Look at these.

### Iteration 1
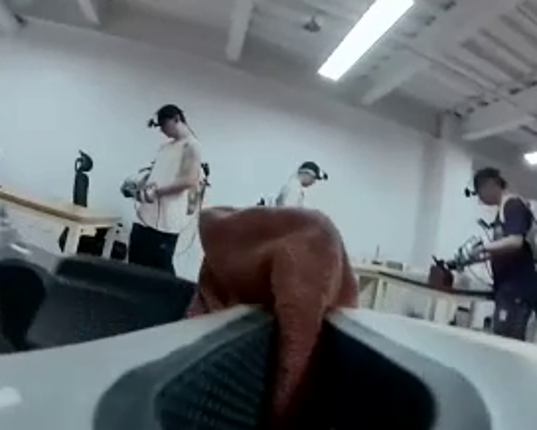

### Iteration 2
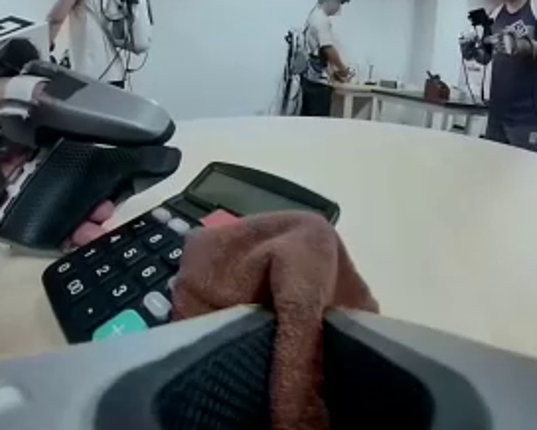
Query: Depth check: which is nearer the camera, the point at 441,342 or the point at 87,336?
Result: the point at 441,342
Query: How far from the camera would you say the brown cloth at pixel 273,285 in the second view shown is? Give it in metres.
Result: approximately 0.10 meters
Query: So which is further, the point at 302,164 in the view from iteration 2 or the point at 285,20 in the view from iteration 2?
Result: the point at 285,20 in the view from iteration 2
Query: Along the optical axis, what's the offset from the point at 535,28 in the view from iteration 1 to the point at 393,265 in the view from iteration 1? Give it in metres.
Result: approximately 1.30 meters
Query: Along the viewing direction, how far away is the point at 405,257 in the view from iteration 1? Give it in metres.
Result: approximately 3.68 meters
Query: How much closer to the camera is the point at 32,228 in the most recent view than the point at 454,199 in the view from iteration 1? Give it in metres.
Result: 3.38 meters
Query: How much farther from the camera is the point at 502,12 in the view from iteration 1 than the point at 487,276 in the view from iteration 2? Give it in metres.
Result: 1.29 meters
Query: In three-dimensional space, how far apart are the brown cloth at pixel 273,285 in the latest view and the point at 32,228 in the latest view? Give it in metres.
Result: approximately 0.17 meters
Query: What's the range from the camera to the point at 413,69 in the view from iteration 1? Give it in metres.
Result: approximately 2.55 meters
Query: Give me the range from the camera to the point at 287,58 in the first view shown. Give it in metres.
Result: approximately 3.36 meters
